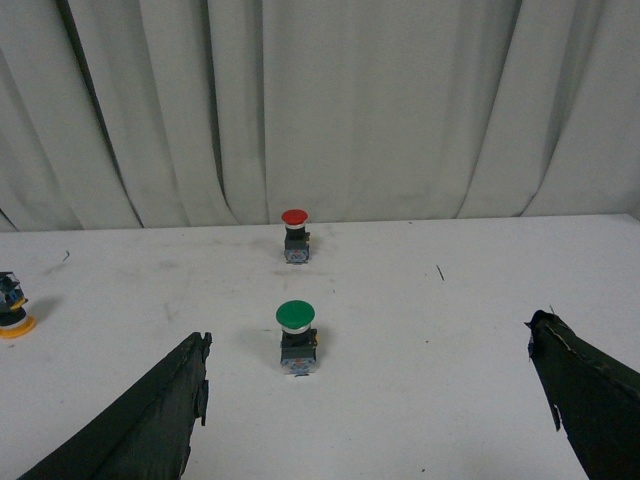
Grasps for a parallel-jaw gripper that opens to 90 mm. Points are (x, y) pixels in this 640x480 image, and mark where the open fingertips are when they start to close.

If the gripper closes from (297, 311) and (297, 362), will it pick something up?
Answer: Yes

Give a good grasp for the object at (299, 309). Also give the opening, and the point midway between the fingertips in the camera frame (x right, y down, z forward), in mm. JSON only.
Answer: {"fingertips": [[268, 335], [326, 335]], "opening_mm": 59, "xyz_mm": [-24, 92, 405]}

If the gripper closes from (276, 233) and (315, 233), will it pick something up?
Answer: Yes

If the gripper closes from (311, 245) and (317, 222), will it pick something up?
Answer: No

